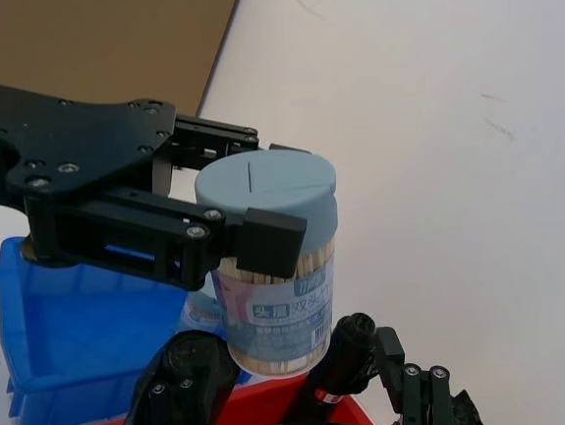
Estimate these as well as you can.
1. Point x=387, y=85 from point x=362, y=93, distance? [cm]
About 3.9 centimeters apart.
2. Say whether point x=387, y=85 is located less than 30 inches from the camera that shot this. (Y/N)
Y
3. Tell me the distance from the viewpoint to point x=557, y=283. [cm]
Somewhere near 32.8 centimeters.
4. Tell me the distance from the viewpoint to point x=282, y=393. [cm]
About 36.3 centimeters.
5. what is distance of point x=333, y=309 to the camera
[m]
Roughly 0.520 meters.
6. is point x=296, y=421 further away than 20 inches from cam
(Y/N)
N
